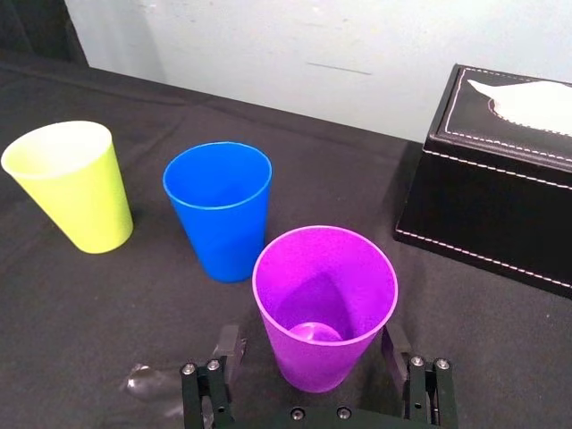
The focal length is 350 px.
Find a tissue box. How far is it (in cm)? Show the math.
Position in the image: (489, 201)
Edges: (481, 267), (545, 80)
Size in pixels = √((545 - 481)² + (267 - 80)²) = 198 px
True size ≈ 13.7 cm
Depth = focal length · true size / size in pixels = 350 · 13.7 / 198 = 24.2 cm
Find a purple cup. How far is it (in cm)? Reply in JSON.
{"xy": [324, 283], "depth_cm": 20.4}
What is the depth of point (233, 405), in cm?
19.3
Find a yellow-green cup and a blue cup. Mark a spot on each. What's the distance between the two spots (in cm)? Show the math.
Yellow-green cup: at (37, 158), depth ≈ 23.7 cm
Blue cup: at (217, 182), depth ≈ 24.6 cm
Difference in the image plane ≈ 12.3 cm
Depth difference = 24.6 - 23.7 = 0.9 cm
Distance = √(difference in the image plane² + depth difference²) = √(12.3² + 0.9²) = 12.3 cm
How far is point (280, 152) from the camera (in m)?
0.36
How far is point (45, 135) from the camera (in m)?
0.24
